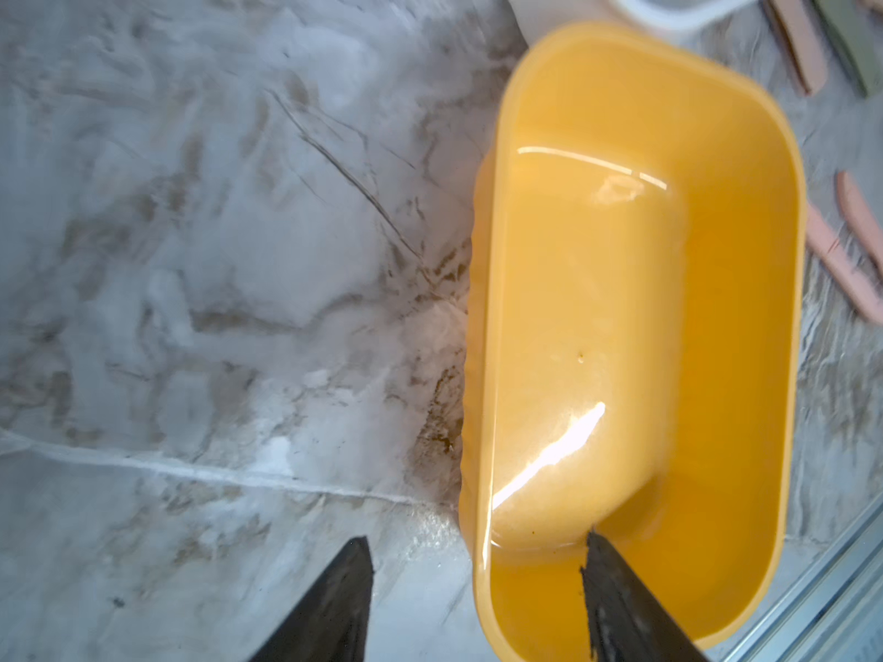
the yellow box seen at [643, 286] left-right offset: 10 cm to the right
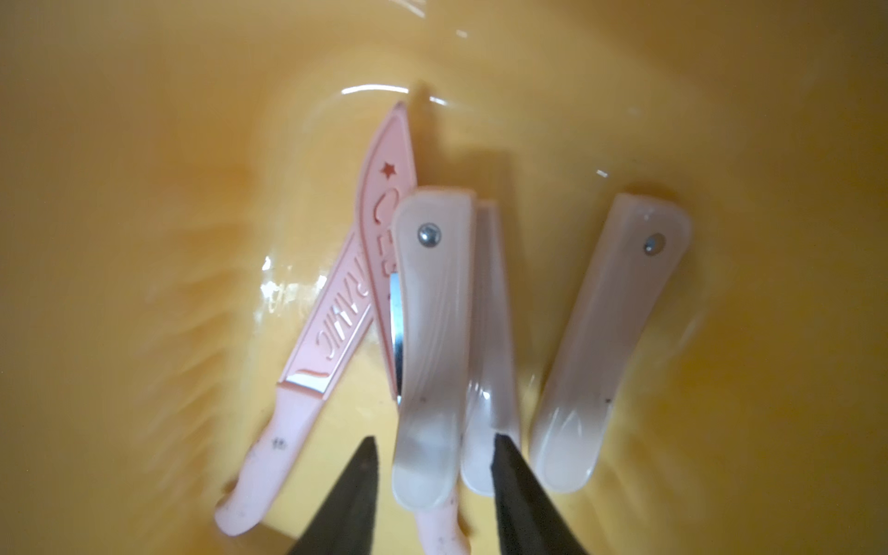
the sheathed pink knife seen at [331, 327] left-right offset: 4 cm to the left
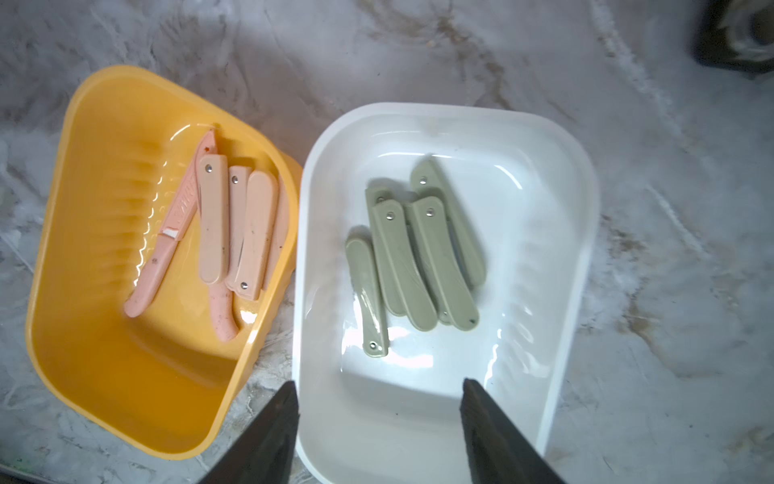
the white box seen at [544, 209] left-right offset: 12 cm to the right
